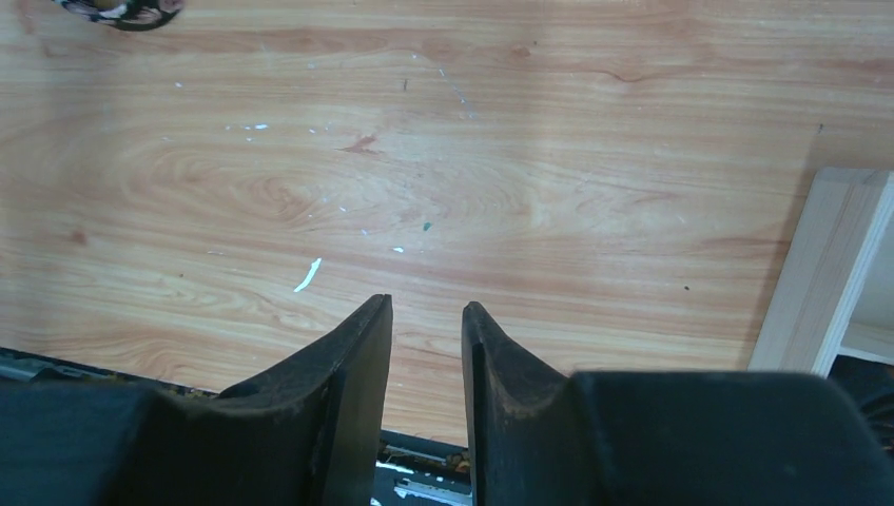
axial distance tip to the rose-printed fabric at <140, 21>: 24cm
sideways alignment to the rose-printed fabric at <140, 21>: 20cm left
